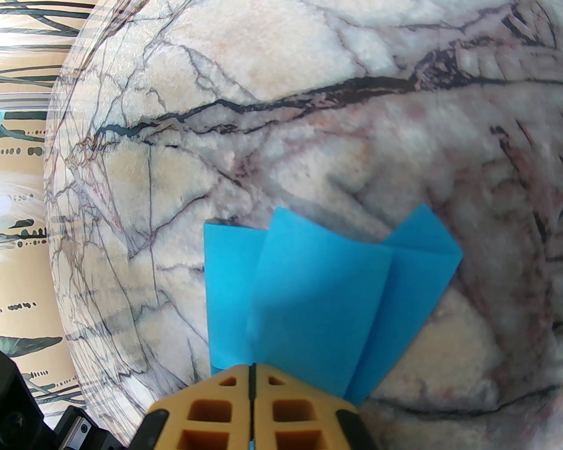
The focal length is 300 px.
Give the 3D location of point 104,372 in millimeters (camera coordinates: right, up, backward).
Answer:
(-174, -168, -277)

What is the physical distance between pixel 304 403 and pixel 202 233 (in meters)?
0.07

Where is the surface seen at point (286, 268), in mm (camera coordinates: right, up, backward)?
(8, -11, -78)

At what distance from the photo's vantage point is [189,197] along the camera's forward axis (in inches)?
4.36

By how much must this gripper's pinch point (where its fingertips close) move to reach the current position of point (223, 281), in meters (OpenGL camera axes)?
(-0.013, 0.031, -0.008)

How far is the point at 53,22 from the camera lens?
0.849ft

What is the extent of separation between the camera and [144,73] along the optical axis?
13.3cm

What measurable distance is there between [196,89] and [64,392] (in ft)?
2.75

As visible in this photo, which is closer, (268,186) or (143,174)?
(268,186)

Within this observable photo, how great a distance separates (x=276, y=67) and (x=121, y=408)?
35.2 cm

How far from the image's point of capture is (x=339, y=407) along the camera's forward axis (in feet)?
0.20

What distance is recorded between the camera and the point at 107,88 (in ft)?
0.57

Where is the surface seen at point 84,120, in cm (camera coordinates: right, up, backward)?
(-15.5, 9.7, -22.1)

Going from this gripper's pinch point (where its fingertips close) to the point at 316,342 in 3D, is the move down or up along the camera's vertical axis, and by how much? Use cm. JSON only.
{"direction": "up", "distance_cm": 1.9}

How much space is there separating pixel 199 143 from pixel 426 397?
0.11m

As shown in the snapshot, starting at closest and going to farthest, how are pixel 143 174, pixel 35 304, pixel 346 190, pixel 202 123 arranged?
pixel 346 190, pixel 202 123, pixel 143 174, pixel 35 304

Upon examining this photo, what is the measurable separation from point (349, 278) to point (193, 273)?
0.220 feet

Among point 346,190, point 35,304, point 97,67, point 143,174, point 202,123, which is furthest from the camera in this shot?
point 35,304

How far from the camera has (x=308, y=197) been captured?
7.5 cm

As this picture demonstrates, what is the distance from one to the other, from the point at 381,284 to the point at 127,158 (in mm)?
143

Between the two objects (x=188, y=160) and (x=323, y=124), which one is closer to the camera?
(x=323, y=124)

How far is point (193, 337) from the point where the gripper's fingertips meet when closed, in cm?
4.3

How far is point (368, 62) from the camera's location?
5.8 centimetres

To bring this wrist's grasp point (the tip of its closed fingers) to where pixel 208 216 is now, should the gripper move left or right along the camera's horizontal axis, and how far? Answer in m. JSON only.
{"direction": "left", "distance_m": 0.018}

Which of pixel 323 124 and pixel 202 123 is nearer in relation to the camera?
pixel 323 124

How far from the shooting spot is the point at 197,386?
7.2 cm

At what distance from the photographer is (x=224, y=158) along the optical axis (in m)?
0.10
